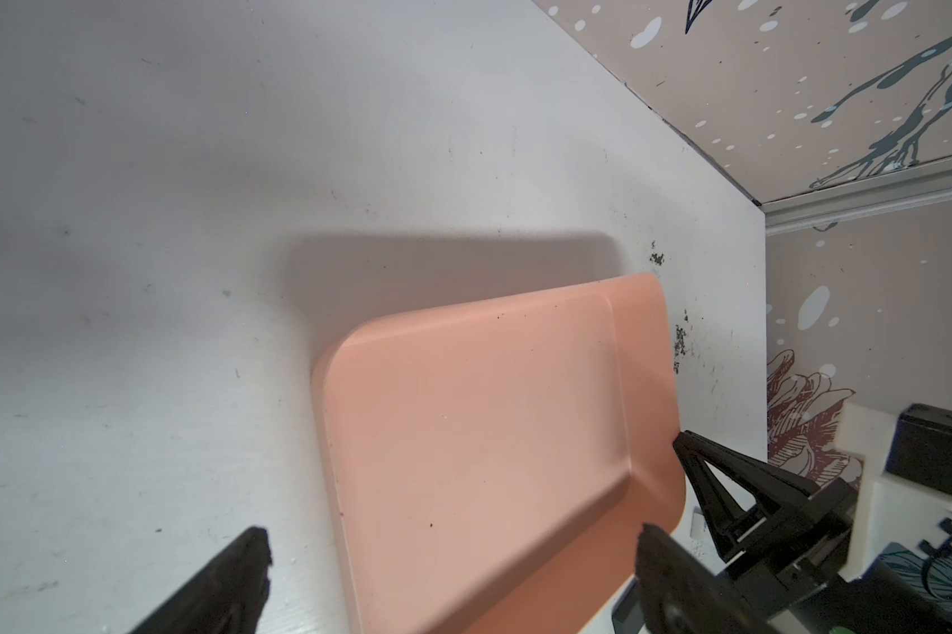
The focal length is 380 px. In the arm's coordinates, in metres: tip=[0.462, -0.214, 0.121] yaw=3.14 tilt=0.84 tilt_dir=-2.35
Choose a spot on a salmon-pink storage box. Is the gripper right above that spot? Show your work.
Salmon-pink storage box: pixel (499, 426)
Spot straight below the gripper: (314, 463)
Offset right in the picture: about 0.114 m
Offset up in the picture: about 0.005 m
Picture right, in the arm's axes = (cos(yaw), sin(yaw)) = (cos(3.14), sin(3.14)) = (-1.000, 0.002)
Picture up, in the arm's axes = (-sin(yaw), cos(yaw)) = (-0.002, -1.000)
Move = offset right * picture right + offset up * picture up = 0.114 * (-1.000, 0.002) + 0.005 * (-0.002, -1.000) = (-0.114, -0.005) m
New position = tip + move = (0.462, -0.214) + (-0.114, -0.005) = (0.348, -0.219) m
Length of the move = sqrt((-0.114)^2 + (-0.005)^2) = 0.114 m
Lined up (within 0.02 m)? 0.114 >= 0.02, so no
